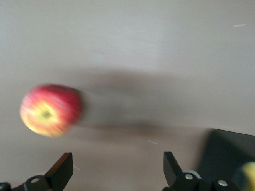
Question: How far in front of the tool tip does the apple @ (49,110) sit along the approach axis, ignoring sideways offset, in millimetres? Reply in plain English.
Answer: It's 33 millimeters.

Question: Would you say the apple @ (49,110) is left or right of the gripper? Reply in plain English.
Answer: Left, I think.

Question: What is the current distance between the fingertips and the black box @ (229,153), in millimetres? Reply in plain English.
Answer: Looks like 150 millimeters.

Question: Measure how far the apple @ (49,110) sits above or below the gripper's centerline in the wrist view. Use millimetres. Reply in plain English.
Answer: About 43 millimeters up.

